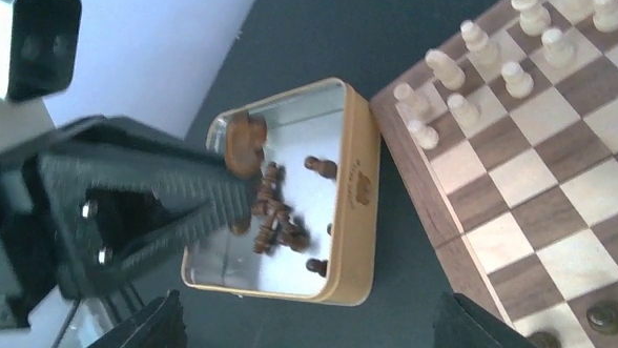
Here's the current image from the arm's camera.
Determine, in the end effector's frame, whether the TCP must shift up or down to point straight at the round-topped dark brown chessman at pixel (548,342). down
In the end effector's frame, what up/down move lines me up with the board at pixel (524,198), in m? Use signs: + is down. 0.052
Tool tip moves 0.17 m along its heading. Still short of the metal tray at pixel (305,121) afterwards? Yes.
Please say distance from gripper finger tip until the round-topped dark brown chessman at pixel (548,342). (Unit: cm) 18.0
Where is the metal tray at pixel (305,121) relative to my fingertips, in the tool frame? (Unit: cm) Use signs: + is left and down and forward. 0.1, 6.9, 34.1
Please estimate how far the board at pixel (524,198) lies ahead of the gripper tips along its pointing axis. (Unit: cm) 14.9
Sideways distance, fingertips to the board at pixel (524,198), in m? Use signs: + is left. -0.134
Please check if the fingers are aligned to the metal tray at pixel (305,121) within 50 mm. No.
